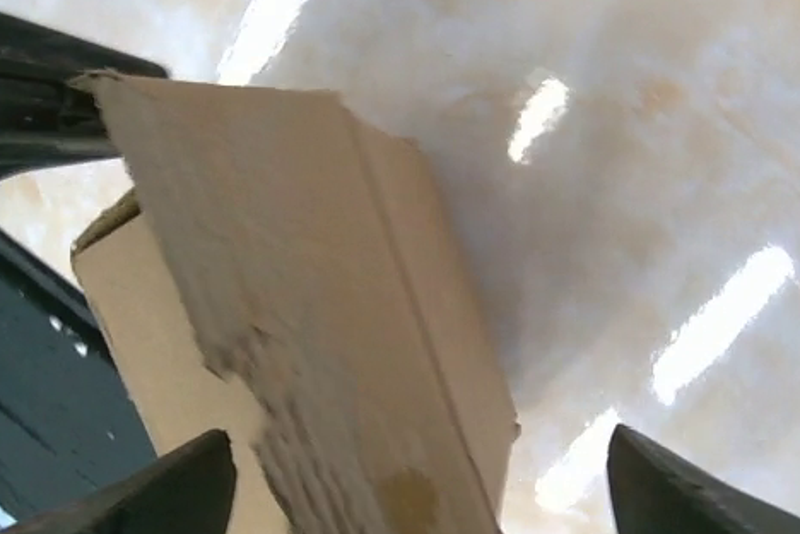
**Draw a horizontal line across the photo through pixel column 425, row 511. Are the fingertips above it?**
yes

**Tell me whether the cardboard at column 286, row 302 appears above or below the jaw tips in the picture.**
above

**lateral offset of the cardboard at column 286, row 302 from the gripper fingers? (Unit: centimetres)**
2.2 cm left

